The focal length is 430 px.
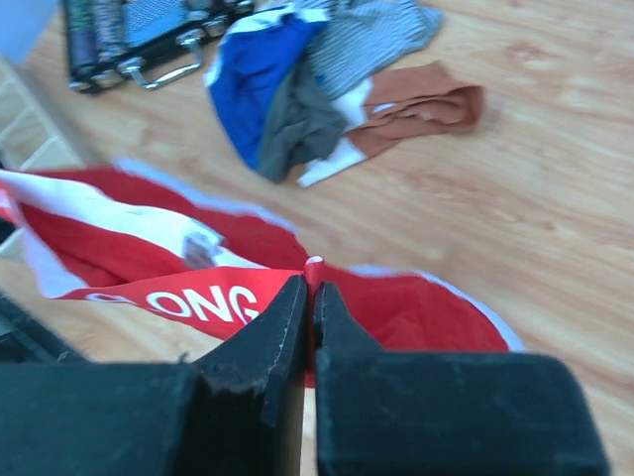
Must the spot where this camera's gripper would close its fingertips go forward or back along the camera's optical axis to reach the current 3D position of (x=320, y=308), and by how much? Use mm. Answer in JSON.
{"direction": "back", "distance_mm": 40}

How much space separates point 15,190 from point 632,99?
1.802 ft

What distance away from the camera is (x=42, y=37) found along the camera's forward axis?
73.0cm

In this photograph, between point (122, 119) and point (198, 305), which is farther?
point (122, 119)

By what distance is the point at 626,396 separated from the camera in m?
0.364

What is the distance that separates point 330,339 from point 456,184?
0.406m

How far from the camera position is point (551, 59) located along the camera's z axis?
0.466 meters

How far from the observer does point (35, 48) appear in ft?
2.385

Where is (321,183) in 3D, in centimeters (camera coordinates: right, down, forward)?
(0.6, -6.4, 50.4)

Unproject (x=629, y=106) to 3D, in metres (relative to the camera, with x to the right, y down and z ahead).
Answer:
(0.327, -0.137, 0.428)

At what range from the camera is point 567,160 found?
43.2 centimetres

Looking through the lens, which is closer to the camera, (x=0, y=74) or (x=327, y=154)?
(x=327, y=154)

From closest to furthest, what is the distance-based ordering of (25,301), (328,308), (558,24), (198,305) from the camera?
1. (328,308)
2. (198,305)
3. (558,24)
4. (25,301)

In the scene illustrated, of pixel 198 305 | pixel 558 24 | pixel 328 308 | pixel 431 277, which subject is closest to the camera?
pixel 328 308

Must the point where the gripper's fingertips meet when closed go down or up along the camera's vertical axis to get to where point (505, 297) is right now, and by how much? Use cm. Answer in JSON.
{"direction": "down", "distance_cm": 4.1}

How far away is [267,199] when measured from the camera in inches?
20.46

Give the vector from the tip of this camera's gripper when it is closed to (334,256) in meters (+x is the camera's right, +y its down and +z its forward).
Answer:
(0.021, 0.003, 0.326)

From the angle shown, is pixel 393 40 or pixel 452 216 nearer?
pixel 452 216

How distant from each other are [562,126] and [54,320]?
65.5 centimetres

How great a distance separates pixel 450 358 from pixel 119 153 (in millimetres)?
656

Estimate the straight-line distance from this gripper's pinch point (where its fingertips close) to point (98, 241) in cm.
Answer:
16.1

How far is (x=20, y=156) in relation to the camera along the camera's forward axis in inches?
24.03

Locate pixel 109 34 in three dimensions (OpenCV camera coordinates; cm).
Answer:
(-30.0, -29.5, 62.0)

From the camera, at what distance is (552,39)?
1.548 feet

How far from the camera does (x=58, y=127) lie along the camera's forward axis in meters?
0.600

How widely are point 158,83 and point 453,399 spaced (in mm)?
671

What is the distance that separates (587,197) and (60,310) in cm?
63.8
